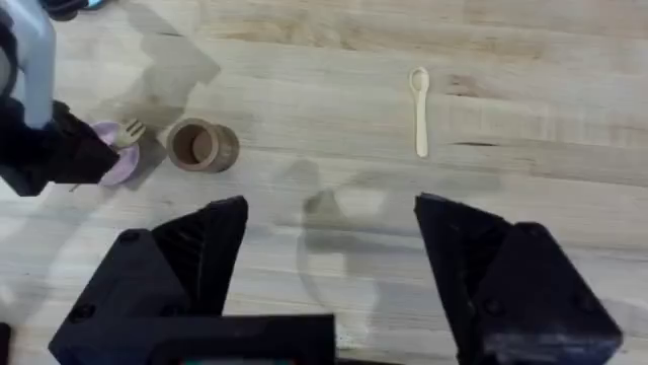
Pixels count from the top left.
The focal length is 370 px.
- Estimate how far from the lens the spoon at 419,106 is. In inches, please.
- About 18.1 inches from the camera.
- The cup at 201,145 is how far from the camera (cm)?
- Roughly 44.2 centimetres.
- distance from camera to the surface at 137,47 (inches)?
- I'd estimate 18.3 inches.
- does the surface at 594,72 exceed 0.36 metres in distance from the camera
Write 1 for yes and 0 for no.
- 1
